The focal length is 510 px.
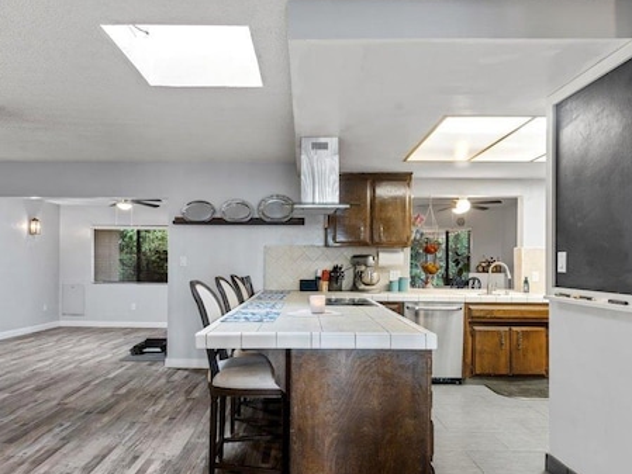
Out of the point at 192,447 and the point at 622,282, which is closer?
the point at 622,282

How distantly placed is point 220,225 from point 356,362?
3.62 m

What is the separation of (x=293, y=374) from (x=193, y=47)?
2.16m

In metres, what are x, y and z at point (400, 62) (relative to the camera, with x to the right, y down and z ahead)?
(0.39, -0.80, 2.42)

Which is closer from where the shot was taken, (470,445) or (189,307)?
(470,445)

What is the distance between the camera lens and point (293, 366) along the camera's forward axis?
2.18 meters

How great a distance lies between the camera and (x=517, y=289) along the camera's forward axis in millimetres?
5868

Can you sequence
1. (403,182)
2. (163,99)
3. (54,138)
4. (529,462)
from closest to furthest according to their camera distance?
(529,462) < (163,99) < (54,138) < (403,182)

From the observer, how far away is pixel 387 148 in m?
4.19

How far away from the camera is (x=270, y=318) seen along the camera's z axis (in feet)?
8.93

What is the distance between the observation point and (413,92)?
9.22ft

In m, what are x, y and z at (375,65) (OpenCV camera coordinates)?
(0.27, -0.80, 2.44)

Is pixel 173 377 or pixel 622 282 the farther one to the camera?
pixel 173 377

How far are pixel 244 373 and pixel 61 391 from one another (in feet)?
8.75

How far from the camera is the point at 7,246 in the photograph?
293 inches

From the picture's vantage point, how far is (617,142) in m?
2.30

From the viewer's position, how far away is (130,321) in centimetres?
871

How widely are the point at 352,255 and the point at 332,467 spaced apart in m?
3.57

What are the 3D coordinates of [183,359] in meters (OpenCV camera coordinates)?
(-1.43, 1.32, 5.39)

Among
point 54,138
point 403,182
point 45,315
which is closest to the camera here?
point 54,138

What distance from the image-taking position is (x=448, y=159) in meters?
4.83

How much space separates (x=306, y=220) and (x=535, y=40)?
350 centimetres

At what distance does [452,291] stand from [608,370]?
3.34 meters
